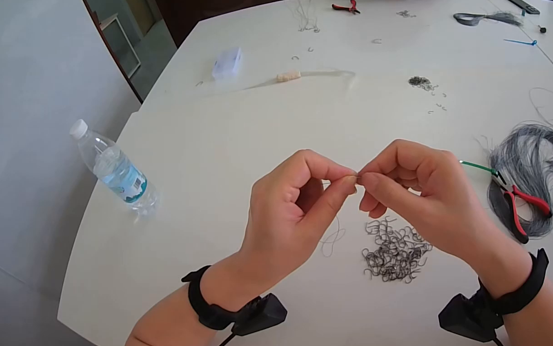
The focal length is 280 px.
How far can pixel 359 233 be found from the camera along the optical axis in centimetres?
36.2

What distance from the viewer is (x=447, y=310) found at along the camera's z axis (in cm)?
19.6

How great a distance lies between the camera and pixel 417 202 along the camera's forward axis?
7.03 inches

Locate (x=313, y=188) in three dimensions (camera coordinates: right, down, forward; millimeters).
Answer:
(31, 13, 238)

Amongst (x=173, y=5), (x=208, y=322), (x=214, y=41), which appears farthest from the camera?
(x=173, y=5)

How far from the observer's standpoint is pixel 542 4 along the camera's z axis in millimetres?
559

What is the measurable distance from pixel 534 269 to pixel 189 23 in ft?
6.397

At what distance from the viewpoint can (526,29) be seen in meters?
0.503

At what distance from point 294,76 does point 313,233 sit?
1.523 feet

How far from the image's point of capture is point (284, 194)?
0.206 metres

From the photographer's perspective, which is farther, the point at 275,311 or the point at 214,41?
the point at 214,41

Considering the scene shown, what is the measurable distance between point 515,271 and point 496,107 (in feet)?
1.280

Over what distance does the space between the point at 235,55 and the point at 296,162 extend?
61.2 cm

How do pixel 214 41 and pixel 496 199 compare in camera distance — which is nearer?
pixel 496 199

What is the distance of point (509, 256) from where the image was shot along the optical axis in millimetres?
151

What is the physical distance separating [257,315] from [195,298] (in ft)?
0.218

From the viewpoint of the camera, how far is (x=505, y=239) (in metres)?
0.157

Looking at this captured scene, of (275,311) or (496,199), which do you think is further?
(496,199)

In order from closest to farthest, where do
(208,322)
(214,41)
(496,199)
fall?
(208,322), (496,199), (214,41)

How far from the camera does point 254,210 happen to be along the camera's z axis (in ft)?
0.712

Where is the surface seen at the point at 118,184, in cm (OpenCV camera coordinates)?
(-25.5, 2.4, 39.8)

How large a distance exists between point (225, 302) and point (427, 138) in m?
0.382

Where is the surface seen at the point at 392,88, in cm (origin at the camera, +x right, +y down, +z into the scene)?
(22.4, -16.3, 48.9)
